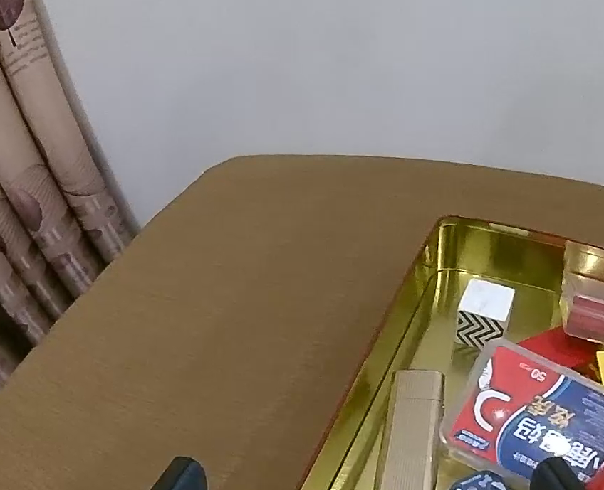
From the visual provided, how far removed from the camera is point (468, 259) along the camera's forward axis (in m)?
0.29

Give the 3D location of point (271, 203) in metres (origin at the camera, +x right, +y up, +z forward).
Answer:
(-0.031, 0.043, 0.445)

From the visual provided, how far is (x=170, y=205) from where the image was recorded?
19.58 inches

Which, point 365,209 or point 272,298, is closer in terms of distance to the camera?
point 272,298

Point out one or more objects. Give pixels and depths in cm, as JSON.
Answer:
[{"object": "red-and-blue labelled plastic box", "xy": [549, 413], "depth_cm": 16.2}, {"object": "plain white wall", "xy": [442, 1], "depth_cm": 34.7}, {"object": "silver ribbed case", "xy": [407, 452], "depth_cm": 18.4}]

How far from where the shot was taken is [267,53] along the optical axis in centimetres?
46.6

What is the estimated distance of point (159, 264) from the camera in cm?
40.5

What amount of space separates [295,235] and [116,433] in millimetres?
223

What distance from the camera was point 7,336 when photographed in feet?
2.04

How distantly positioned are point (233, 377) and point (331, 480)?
107 mm

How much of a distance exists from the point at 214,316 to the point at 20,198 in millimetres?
511

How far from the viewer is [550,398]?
0.17 meters

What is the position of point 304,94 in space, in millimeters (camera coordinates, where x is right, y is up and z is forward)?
(-2, 173, 480)

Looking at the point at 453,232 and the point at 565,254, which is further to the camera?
the point at 453,232

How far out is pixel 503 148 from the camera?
40.5 centimetres

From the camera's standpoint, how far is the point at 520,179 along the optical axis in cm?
40.2

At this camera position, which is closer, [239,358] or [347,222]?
[239,358]

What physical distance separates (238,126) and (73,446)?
0.42 metres
